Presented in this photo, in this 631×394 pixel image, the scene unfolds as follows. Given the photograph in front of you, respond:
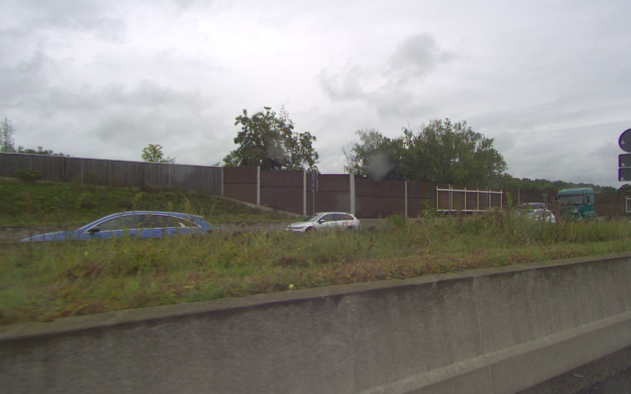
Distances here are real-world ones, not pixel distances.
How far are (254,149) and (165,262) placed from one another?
32.5 m

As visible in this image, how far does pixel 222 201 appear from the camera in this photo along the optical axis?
2994 centimetres

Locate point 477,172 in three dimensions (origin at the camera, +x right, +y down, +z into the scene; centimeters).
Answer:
(2317, -331, 5328)

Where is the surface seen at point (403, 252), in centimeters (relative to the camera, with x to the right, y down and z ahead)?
(116, 71, 488)

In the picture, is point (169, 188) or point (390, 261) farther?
point (169, 188)

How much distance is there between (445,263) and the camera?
313 cm

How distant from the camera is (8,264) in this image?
12.2 ft

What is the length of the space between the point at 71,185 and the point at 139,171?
481 cm

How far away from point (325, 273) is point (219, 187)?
1186 inches

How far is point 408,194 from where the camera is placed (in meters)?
34.3

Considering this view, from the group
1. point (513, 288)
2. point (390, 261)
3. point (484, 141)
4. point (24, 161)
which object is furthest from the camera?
point (484, 141)

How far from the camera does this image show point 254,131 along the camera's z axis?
1537 inches

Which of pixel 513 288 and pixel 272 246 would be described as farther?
pixel 272 246

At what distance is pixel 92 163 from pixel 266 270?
28.5 m

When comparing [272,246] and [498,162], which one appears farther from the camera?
[498,162]

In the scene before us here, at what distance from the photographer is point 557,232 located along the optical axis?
6903mm

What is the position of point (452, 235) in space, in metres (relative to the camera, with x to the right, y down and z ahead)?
(2.41, 0.65, 6.55)

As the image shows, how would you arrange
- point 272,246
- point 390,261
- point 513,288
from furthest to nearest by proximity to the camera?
point 272,246, point 390,261, point 513,288

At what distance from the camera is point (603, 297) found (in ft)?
13.4

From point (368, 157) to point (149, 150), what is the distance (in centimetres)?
3641

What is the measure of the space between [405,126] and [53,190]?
156ft

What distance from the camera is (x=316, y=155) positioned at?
39.1m

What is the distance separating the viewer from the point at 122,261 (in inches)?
130
